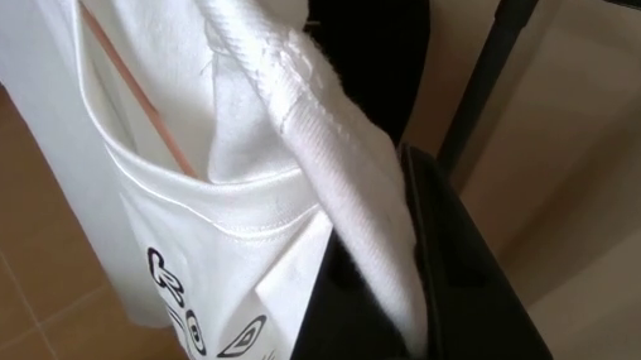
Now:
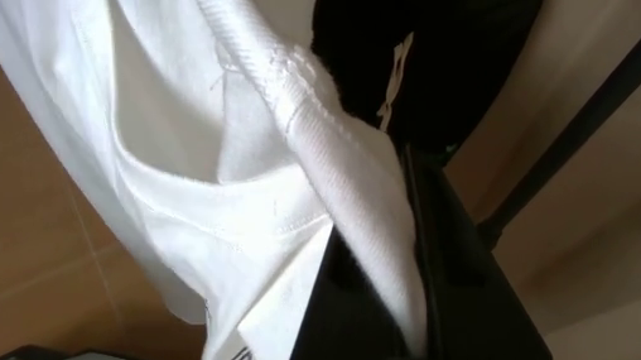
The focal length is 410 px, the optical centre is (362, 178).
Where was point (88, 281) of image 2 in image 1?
[34, 354]
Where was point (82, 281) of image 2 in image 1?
[27, 355]
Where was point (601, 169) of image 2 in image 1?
[516, 167]
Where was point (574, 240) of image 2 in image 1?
[508, 235]
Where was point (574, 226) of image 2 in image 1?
[505, 222]
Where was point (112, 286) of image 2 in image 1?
[62, 354]
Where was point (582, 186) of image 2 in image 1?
[504, 184]
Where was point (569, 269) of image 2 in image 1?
[509, 263]
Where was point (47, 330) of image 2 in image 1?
out of view
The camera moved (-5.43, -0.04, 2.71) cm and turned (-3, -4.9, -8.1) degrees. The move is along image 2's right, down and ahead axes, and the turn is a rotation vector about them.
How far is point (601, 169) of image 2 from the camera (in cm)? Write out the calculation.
In image 1: (516, 167)
Lens distortion: small
Corrected for the turn = (516, 167) rotated by (3, 4.9, 8.1) degrees = (559, 170)
Disparity in x = 559 - 601 = -42 px
Pixels from centre = 559 - 362 = 197 px
Depth = (focal length * move right - pixels from centre * move ahead) / disparity = (410 * (-5.43) - 197 * 2.71) / (-42) = (-2226.3 - 533.87) / (-42) = -2760.17 / (-42) = 65.7 cm
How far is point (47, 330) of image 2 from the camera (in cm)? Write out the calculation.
In image 1: out of view, so can't triangulate
Estimated depth ≈ 97.5 cm
